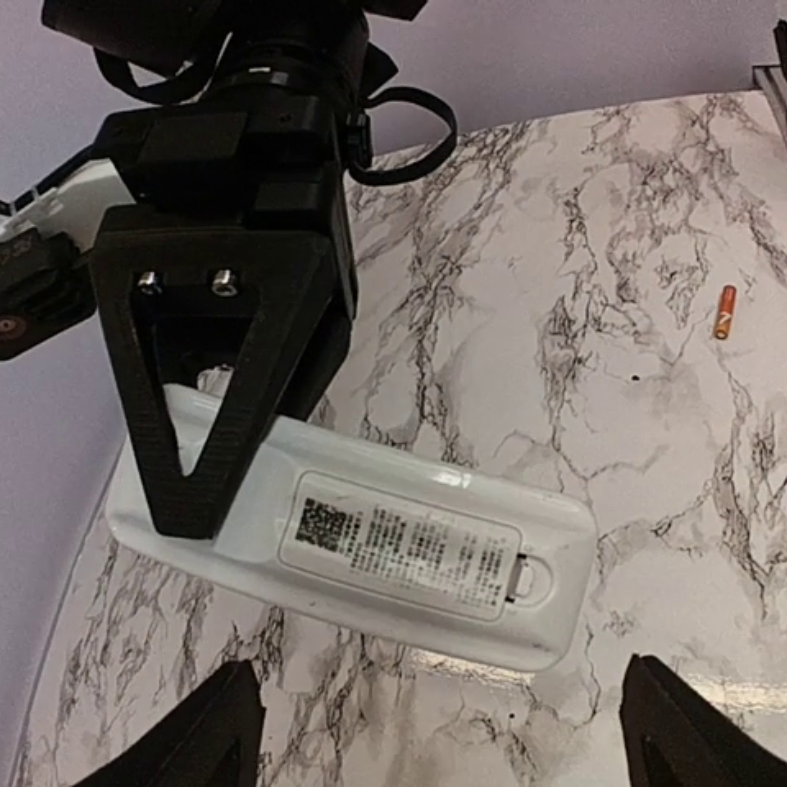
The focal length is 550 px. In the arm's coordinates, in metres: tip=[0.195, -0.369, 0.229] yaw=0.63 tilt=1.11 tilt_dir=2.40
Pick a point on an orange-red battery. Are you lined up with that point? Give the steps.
Orange-red battery: at (728, 299)
Where the gripper would land if lowered straight down: (599, 732)
Gap right in the image ≈ 0.141 m
Gap up in the image ≈ 0.254 m
Image right, in the arm's axes = (cos(yaw), sin(yaw)) = (cos(0.63), sin(0.63)) = (0.808, 0.589)
Image up, in the arm's axes = (-sin(yaw), cos(yaw)) = (-0.589, 0.808)
Move = gap right · image right + gap up · image up = 0.141 · (0.808, 0.589) + 0.254 · (-0.589, 0.808) = (-0.036, 0.288) m
Target = tip + move = (0.195, -0.369) + (-0.036, 0.288) = (0.159, -0.081) m
Length of the move = √((-0.036)² + 0.288²) = 0.290 m
Lined up (within 0.02 m)? 0.290 ≥ 0.02, so no
